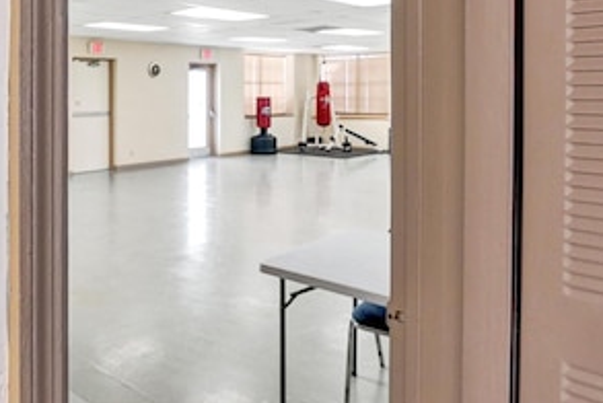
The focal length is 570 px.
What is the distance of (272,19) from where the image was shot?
7.38m

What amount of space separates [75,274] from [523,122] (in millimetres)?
3940

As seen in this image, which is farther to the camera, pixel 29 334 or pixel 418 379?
pixel 418 379

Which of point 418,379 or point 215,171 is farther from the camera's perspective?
point 215,171

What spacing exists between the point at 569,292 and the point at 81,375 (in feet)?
8.41

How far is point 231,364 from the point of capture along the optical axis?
3.38m

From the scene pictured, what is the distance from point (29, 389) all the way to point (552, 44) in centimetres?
123

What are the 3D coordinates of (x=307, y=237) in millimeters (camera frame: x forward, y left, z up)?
(6004, -7, -334)

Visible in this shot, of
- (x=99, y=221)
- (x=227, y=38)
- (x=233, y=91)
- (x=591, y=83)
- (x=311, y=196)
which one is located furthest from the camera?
(x=233, y=91)

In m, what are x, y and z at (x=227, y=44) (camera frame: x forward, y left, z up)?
(11.23, 1.54, 3.24)

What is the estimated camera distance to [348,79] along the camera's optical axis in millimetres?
14657

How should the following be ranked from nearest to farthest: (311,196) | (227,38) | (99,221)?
(99,221) → (311,196) → (227,38)

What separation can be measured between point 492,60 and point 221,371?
2.47 meters

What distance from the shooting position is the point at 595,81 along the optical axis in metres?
1.30

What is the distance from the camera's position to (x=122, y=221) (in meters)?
6.43

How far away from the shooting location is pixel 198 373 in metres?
3.26

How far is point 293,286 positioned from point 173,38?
20.8 ft

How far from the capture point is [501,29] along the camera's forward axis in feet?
4.48

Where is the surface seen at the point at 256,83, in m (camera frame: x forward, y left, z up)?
(13.53, 1.15, 2.89)

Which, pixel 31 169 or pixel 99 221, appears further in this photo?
pixel 99 221

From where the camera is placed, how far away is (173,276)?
474cm

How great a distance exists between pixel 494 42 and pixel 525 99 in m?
0.15

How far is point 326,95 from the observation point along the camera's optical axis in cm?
1377
